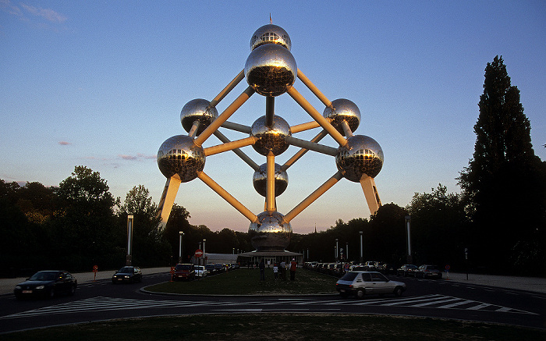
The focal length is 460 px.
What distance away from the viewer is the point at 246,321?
461 inches

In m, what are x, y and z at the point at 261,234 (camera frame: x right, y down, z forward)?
(-1.11, 6.30, 45.34)

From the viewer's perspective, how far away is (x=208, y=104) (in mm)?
47125

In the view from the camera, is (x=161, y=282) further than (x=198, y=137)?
No

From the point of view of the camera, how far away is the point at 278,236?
4572 centimetres

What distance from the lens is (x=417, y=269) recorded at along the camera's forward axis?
39.8 meters

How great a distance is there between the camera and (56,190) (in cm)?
5016

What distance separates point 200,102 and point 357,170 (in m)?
17.5

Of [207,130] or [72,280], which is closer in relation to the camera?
[72,280]

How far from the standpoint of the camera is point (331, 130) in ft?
133

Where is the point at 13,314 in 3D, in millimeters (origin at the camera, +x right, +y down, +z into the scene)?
(-7799, 4339, 13844)

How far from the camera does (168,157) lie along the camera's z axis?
40.8 metres

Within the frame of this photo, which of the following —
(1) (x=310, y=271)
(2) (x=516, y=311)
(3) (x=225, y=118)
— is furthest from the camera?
(1) (x=310, y=271)

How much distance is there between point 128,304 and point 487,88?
39.8 m

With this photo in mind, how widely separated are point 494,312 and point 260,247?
33.7 metres

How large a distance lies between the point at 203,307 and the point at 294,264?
15.1 m

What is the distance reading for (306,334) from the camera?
9711 mm

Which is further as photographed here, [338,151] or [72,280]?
[338,151]

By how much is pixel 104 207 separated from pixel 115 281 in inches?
844

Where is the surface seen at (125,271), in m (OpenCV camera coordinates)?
(-9.97, 6.79, 31.05)

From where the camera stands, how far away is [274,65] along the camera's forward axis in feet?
114

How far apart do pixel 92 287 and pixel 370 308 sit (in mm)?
18442

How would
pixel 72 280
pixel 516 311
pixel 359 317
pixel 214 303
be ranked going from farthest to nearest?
pixel 72 280
pixel 214 303
pixel 516 311
pixel 359 317
